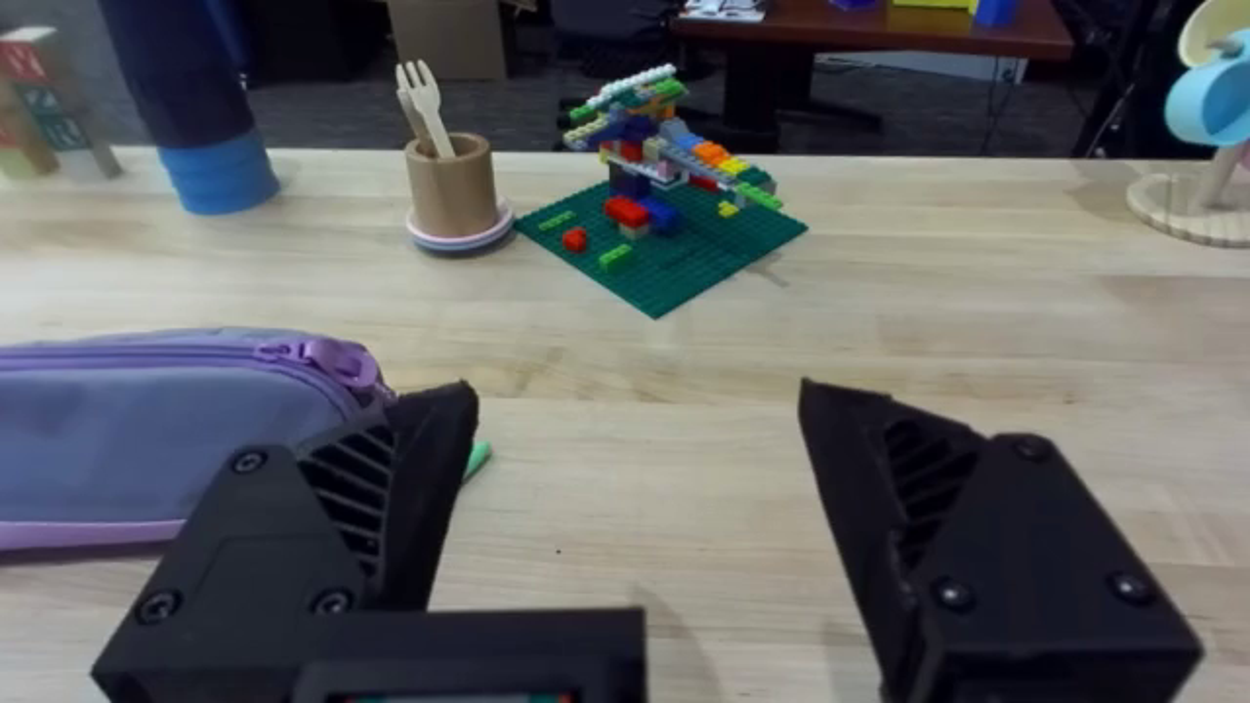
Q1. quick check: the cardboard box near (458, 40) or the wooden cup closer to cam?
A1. wooden cup

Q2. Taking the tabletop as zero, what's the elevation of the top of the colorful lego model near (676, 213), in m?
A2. 0.10

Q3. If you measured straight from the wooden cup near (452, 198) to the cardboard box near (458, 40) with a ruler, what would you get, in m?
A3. 2.83

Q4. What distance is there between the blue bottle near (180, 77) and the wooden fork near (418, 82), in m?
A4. 0.17

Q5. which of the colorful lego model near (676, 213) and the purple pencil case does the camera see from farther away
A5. colorful lego model

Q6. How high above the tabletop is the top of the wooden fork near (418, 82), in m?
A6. 0.11

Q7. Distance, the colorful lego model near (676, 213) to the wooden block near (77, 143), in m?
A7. 0.50

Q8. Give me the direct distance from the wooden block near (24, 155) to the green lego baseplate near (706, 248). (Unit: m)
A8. 0.59

